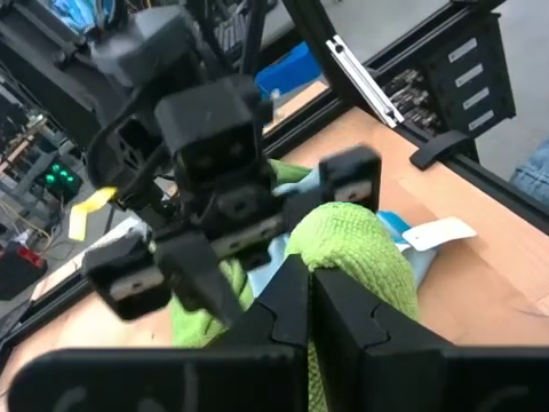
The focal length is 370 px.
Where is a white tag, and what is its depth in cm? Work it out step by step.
Pixel: (429, 235)
Opposite edges: (407, 242), (466, 224)
Apparent span = sqrt((466 - 407)^2 + (242 - 224)^2) = 62 px
Physical span: about 5.2 cm
Distance from the camera = focal length * physical span / apparent span = 370 * 5.2 / 62 = 31.0 cm
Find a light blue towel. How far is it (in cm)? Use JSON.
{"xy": [420, 259], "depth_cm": 30.1}
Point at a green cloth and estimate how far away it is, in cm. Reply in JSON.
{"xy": [341, 236], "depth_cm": 10.3}
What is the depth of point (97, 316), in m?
0.562
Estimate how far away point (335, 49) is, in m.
0.502
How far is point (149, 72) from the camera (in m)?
0.214
